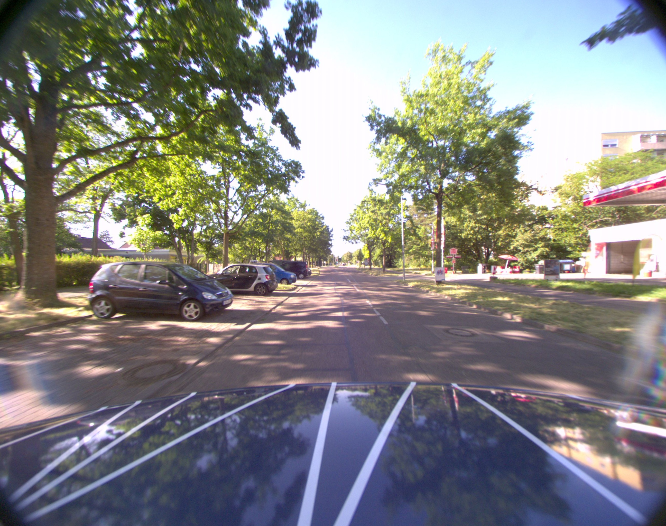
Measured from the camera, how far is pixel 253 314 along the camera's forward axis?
25.9ft

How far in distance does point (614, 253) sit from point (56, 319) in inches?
1512

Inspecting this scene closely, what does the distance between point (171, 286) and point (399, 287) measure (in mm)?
12803

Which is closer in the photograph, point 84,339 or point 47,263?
point 84,339

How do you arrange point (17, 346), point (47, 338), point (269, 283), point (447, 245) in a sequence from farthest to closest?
point (447, 245), point (269, 283), point (47, 338), point (17, 346)

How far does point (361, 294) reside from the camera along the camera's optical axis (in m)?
11.5

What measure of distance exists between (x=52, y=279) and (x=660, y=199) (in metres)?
28.5

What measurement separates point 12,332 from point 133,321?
2.05 m

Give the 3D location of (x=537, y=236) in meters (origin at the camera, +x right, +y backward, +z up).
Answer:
(23.50, -27.03, 3.38)

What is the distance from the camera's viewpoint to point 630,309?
304 inches

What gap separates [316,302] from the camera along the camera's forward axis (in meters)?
10.1

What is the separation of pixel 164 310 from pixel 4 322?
3.83 meters

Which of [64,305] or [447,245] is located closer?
[64,305]

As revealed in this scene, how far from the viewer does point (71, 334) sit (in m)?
5.45

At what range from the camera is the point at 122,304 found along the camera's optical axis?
6234 mm

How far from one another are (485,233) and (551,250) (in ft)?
23.3

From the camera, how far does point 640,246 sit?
1058 cm

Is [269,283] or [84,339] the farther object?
[269,283]

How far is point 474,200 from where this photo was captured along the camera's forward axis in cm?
1494

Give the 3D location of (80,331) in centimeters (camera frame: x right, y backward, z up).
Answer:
(-624, -574, -161)

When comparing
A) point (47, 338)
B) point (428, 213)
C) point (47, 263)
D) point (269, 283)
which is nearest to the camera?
point (47, 338)

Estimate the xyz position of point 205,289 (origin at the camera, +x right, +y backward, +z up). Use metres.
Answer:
(-3.78, -6.84, -0.70)

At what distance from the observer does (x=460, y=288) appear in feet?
42.6
